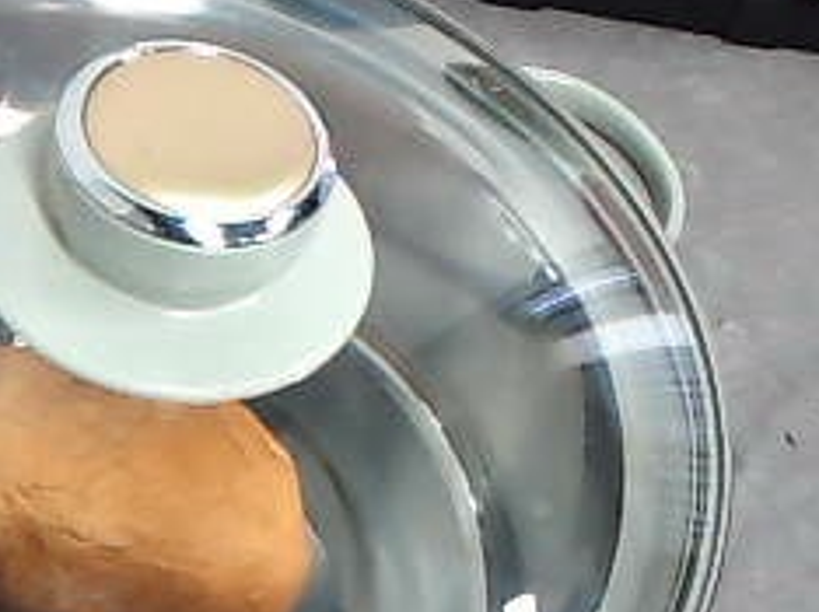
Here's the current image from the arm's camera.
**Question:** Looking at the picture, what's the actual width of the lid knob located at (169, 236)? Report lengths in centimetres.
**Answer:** approximately 6.0 centimetres

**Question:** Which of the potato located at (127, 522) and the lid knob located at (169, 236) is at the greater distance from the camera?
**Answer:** the potato

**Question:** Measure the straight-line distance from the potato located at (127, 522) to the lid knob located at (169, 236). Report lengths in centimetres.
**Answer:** approximately 9.2 centimetres

